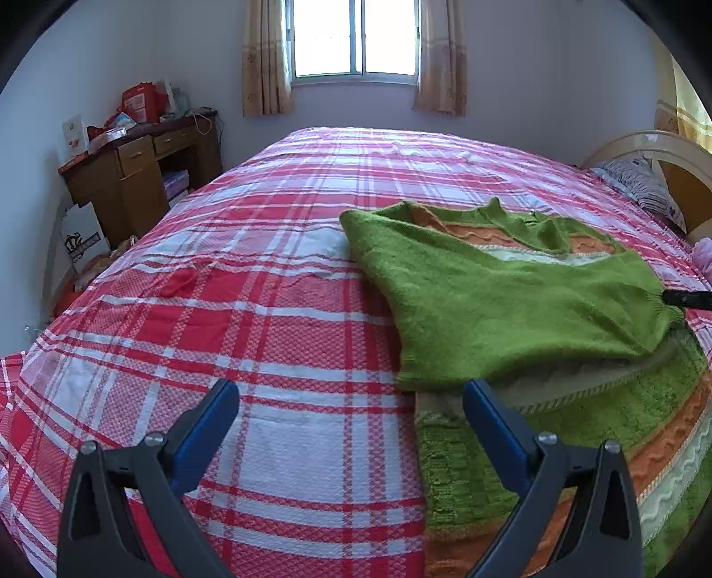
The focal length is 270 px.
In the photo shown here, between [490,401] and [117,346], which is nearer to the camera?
[490,401]

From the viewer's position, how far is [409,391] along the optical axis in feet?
0.401

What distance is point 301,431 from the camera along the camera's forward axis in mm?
107

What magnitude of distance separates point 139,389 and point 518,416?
0.175 m

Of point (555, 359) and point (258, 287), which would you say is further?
point (258, 287)

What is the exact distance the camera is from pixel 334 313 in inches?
6.30

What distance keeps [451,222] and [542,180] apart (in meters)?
0.521

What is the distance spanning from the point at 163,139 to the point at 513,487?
1776mm

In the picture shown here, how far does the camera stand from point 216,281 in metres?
0.177

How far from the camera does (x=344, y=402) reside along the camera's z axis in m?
0.118

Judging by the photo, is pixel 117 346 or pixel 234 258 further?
pixel 234 258

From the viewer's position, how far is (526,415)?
0.103 meters

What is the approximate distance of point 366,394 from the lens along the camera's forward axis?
121 millimetres

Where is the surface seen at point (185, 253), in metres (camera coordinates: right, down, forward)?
(-0.142, -0.044, 0.206)

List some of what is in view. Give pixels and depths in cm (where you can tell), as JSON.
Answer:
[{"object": "curtained window", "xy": [356, 38]}, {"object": "bed", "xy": [276, 284], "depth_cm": 17.6}, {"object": "curved headboard", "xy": [645, 147]}, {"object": "patterned pillow", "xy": [641, 187]}, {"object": "sweater", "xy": [511, 303], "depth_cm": 15.3}, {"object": "wooden desk", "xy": [133, 177], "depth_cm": 90.3}]

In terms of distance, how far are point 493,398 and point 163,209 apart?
5.334 feet

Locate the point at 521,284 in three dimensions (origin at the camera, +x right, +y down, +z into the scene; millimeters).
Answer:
(129, -13, 172)

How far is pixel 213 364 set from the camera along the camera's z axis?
0.418 feet
